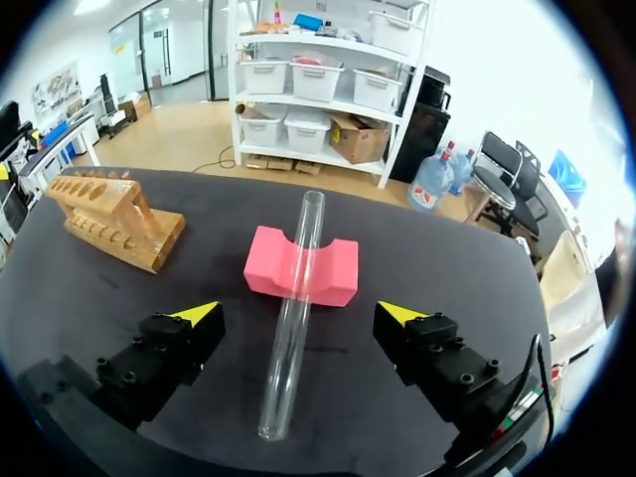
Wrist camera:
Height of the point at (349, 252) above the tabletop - 4 cm
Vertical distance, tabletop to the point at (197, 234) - 0 cm
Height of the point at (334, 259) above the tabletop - 4 cm
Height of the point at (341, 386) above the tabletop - 0 cm
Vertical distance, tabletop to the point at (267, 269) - 4 cm
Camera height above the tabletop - 16 cm
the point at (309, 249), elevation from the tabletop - 3 cm
